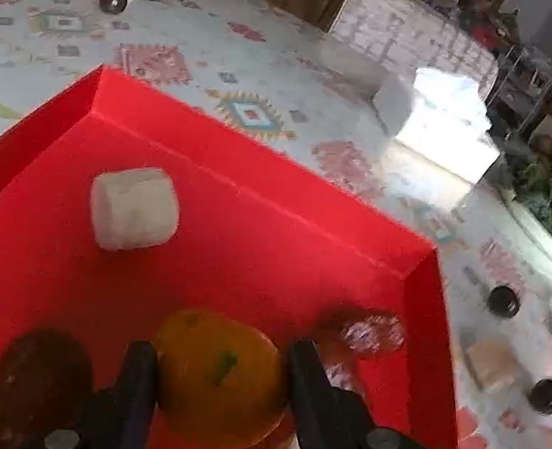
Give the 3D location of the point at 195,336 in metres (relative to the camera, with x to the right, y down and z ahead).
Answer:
(-0.019, 0.027, 0.105)

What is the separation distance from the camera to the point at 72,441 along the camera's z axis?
2.59 inches

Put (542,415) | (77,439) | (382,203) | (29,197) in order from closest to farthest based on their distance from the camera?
(77,439)
(29,197)
(542,415)
(382,203)

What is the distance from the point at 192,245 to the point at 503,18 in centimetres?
498.3

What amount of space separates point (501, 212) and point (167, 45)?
1.387 ft

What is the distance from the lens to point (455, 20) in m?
2.63

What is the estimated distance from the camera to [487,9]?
8.408ft

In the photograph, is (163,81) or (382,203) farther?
(382,203)

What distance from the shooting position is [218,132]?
0.828 ft

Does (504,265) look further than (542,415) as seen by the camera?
Yes

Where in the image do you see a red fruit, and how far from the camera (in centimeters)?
(362,332), 20.9 centimeters

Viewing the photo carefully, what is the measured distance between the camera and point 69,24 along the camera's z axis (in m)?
0.34

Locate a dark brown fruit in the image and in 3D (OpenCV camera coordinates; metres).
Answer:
(37, 391), at (-0.068, 0.048, 0.111)

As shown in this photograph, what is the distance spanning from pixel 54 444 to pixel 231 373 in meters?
0.04

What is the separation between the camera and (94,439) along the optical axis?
6.9 cm

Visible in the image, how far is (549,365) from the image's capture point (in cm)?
32.6

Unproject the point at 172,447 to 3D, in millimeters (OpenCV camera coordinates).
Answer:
(-35, 79, 145)

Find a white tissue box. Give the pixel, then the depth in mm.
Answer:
(440,114), 457 mm

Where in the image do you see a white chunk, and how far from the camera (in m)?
(135,210), 0.180 m

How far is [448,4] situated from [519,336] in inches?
117.59

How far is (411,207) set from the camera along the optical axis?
384 mm
